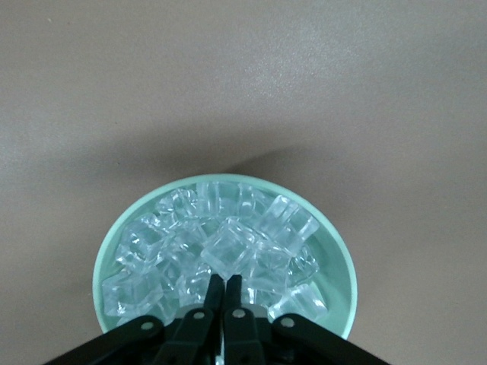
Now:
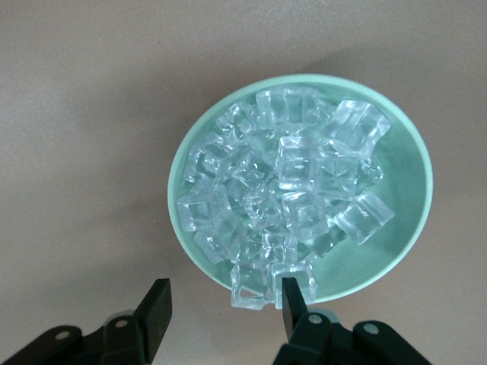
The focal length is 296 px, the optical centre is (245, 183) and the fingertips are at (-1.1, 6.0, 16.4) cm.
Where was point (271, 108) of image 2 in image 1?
[209, 198]
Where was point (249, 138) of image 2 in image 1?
[187, 222]
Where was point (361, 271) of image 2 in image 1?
out of view
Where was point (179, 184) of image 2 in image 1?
[109, 264]
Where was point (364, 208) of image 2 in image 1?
[298, 303]
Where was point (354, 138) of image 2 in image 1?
[284, 234]
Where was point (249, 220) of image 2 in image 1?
[179, 303]
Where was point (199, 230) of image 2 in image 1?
[124, 315]
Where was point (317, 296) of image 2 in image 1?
out of view
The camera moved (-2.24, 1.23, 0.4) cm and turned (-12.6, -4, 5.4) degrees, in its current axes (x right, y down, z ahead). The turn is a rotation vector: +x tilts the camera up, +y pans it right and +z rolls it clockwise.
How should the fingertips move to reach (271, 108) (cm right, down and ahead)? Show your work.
Same point in image 1: (209, 198)
Lens distortion: small
With the camera's turn undone = (209, 198) rotated by (12.6, 4, -5.4) degrees = (228, 135)
Disparity in x = 228 - 271 = -43 px
Pixels from centre = 228 - 245 = -17 px
Depth = (focal length * move right - pixels from centre * move ahead) / disparity = (296 * (-2.24) - (-17) * 0.4) / (-43) = (-663.04 - (-6.8)) / (-43) = -656.24 / (-43) = 15.3 cm
Right of the camera = (x - centre x) * depth / focal length = (271 - 245) * 15.3 / 296 = 1.3 cm
Down from the camera = (y - centre y) * depth / focal length = (108 - 183) * 15.3 / 296 = -3.9 cm
From the fingertips = (right, down, depth) - fingertips = (1.3, -3.9, 15.3) - (-1.1, 6.0, 16.4) = (2.4, -9.9, -1.1) cm
Is that point where the fingertips would close? no
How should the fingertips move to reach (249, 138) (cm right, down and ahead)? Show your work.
Same point in image 1: (187, 222)
Lens distortion: small
With the camera's turn undone = (187, 222) rotated by (12.6, 4, -5.4) degrees = (209, 161)
Disparity in x = 209 - 249 = -40 px
Pixels from centre = 209 - 245 = -36 px
Depth = (focal length * move right - pixels from centre * move ahead) / disparity = (296 * (-2.24) - (-36) * 0.4) / (-40) = (-663.04 - (-14.4)) / (-40) = -648.64 / (-40) = 16.2 cm
Right of the camera = (x - centre x) * depth / focal length = (249 - 245) * 16.2 / 296 = 0.2 cm
Down from the camera = (y - centre y) * depth / focal length = (138 - 183) * 16.2 / 296 = -2.5 cm
From the fingertips = (right, down, depth) - fingertips = (0.2, -2.5, 16.2) - (-1.1, 6.0, 16.4) = (1.3, -8.5, -0.2) cm
Is that point where the fingertips would close? no
